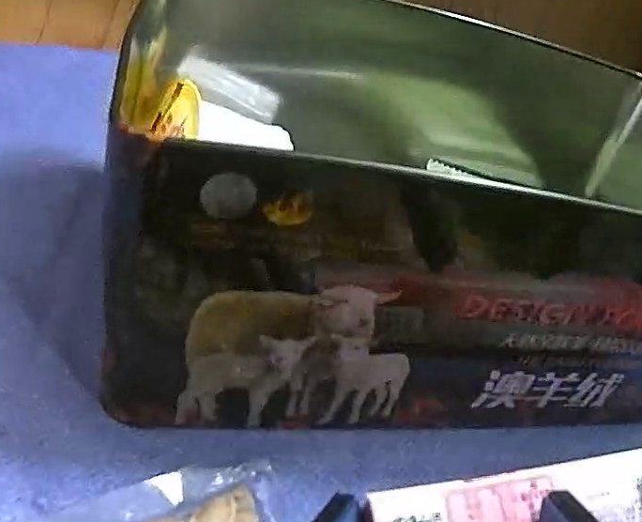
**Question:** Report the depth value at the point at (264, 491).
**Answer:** about 167 millimetres

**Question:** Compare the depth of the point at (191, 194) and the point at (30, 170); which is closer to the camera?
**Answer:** the point at (191, 194)

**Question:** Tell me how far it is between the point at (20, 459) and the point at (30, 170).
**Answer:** about 119 millimetres

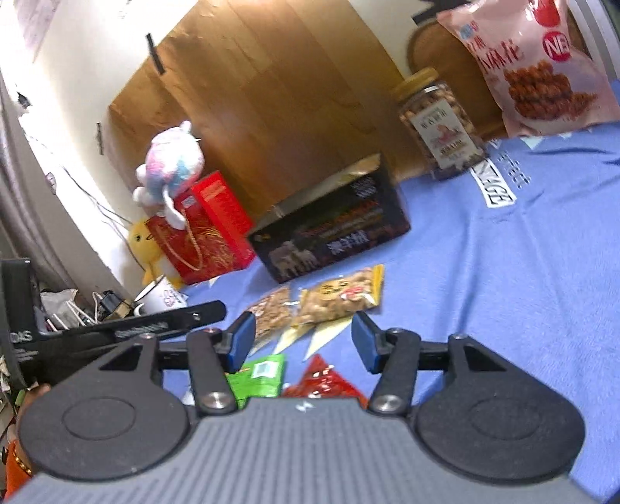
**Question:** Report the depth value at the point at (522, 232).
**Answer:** about 189 millimetres

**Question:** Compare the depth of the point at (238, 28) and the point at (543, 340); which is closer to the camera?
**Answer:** the point at (543, 340)

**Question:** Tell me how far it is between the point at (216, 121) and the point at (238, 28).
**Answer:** about 206 millimetres

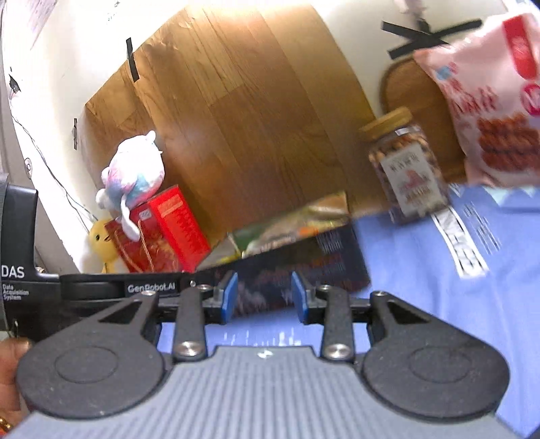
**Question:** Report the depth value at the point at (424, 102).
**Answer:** about 311 millimetres

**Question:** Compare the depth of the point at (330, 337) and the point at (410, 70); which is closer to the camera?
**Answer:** the point at (330, 337)

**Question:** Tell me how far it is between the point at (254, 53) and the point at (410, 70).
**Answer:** about 265 millimetres

